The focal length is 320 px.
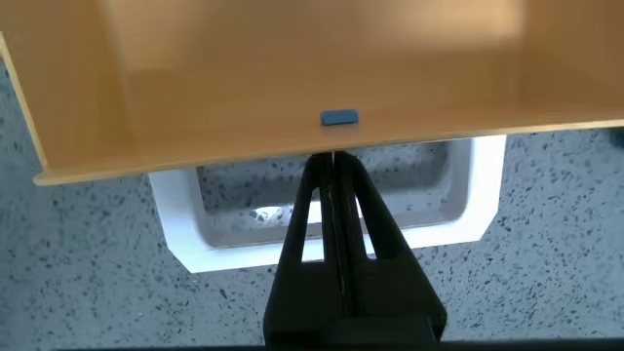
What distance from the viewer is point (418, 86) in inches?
6.09

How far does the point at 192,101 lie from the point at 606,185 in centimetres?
24.1

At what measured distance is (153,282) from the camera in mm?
185

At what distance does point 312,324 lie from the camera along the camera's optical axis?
0.07 meters

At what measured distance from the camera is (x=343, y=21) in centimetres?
14.6

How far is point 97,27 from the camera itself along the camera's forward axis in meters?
0.14

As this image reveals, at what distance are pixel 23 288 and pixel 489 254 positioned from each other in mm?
279

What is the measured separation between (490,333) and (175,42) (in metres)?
0.26

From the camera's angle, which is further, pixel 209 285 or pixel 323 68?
pixel 209 285

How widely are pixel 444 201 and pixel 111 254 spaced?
0.19 metres

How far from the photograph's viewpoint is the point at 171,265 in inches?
7.19

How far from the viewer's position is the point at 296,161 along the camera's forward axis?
0.17 meters

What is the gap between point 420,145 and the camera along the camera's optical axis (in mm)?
172

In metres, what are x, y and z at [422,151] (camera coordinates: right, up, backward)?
(0.064, 0.012, -0.173)

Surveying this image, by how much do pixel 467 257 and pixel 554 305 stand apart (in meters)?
0.08

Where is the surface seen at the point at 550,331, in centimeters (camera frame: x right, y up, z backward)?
(17.1, -11.0, -21.8)

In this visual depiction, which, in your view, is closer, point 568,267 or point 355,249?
point 355,249

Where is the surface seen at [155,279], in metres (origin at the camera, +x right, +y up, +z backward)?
(-0.089, -0.062, -0.184)

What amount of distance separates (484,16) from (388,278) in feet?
0.47

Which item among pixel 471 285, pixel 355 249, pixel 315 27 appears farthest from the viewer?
pixel 471 285

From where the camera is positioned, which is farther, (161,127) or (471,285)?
(471,285)

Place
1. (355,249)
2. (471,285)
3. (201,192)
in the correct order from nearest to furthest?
(355,249) < (201,192) < (471,285)

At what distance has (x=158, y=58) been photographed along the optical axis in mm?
148
